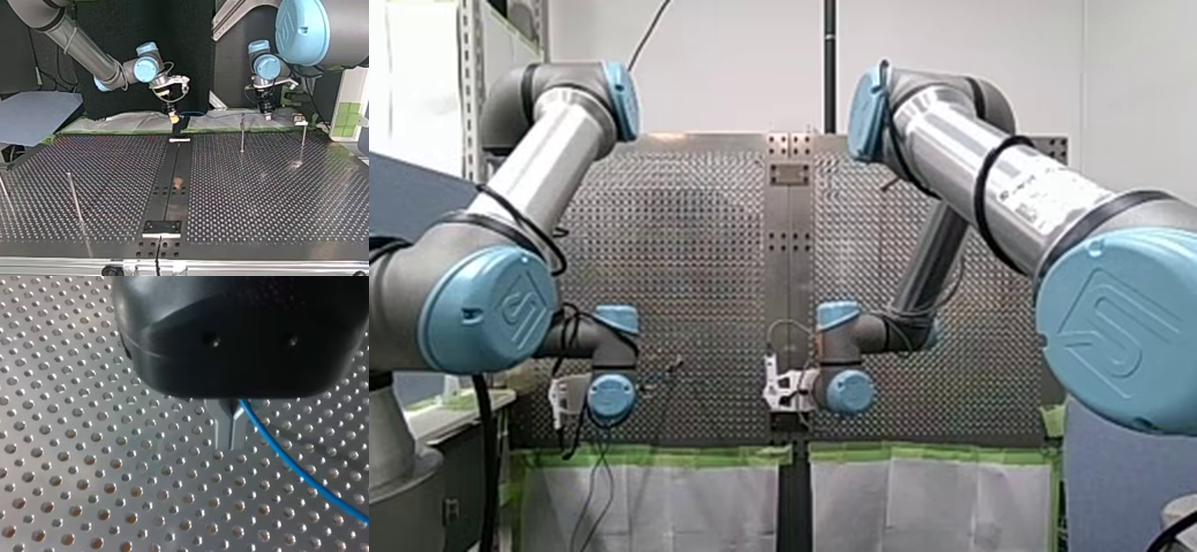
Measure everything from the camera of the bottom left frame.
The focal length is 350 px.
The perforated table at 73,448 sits 28.3 centimetres from the camera.
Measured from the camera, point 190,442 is 29.5 centimetres away.
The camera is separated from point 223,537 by 25.8 centimetres.
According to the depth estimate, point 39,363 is 32.0 centimetres from the camera.
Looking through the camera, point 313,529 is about 26.6 centimetres away.
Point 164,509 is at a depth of 26.5 centimetres.
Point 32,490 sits 26.4 centimetres from the camera.
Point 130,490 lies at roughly 27.0 centimetres from the camera.
